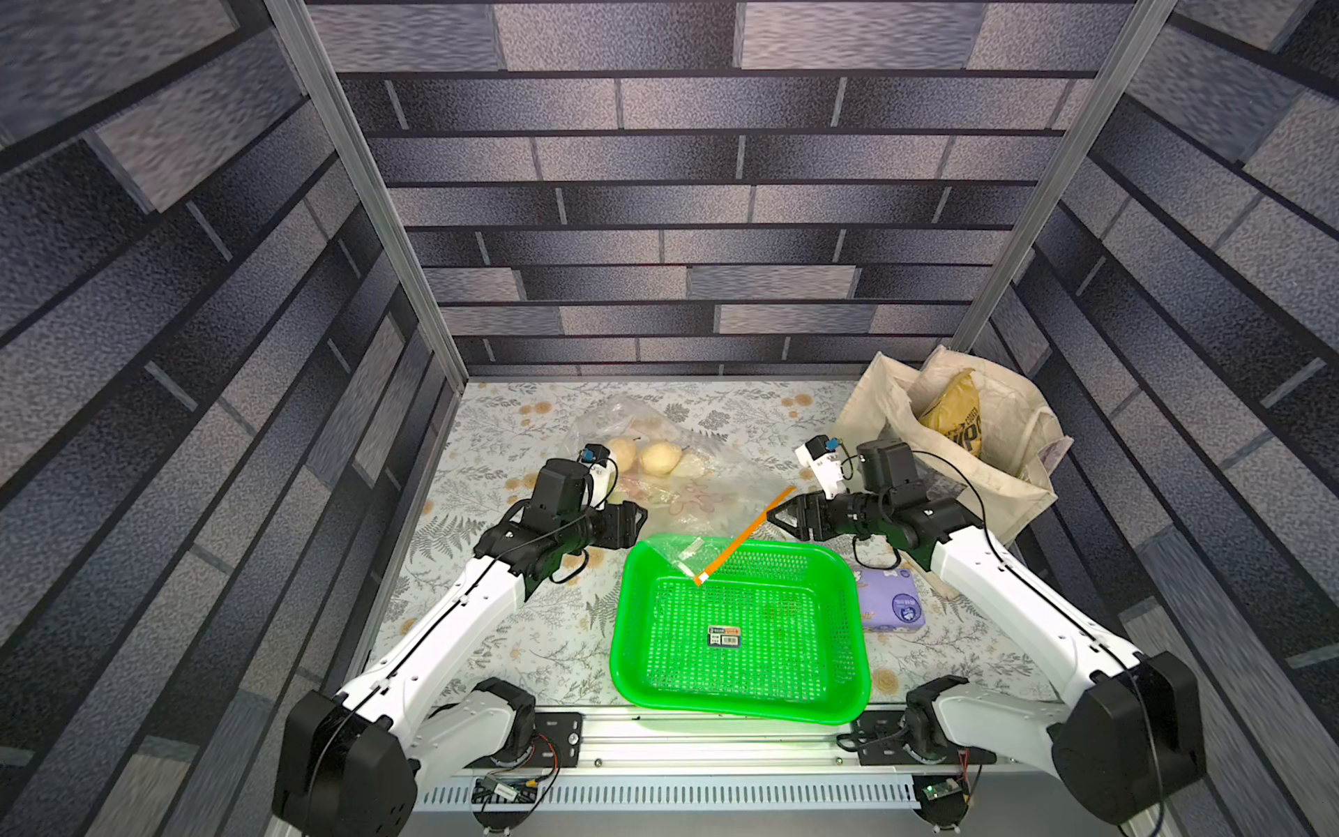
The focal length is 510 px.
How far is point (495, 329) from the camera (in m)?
1.16
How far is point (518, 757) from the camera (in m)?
0.68
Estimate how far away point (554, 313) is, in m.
1.13
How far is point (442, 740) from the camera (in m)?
0.52
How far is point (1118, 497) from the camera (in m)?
0.77
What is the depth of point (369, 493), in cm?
91.7
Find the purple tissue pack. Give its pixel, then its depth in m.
(891, 598), 0.828 m
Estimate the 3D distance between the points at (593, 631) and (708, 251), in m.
0.75
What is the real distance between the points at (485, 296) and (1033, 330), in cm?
110.4
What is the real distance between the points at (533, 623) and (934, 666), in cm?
66.9
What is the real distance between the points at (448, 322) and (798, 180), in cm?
79.9
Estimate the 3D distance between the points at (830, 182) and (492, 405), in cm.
85.6
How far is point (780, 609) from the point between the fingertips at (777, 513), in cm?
19.5
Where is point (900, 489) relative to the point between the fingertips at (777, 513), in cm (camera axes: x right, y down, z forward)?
12.1, -5.9, -16.9
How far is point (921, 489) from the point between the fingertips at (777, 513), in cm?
23.0
